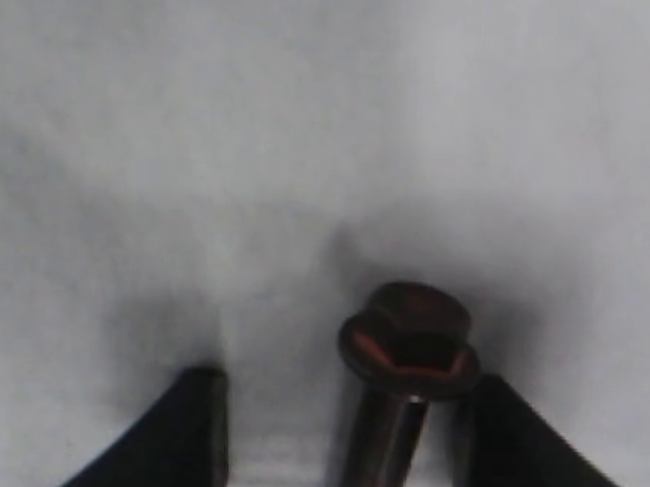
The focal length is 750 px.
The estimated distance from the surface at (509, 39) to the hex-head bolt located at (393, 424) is 2.0 inches.
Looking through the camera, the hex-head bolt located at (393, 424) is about 3.9 inches away.
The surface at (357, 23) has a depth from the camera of 3.6 inches.
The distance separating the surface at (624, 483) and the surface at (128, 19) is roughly 3.9 inches.
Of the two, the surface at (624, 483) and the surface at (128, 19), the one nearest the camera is the surface at (128, 19).
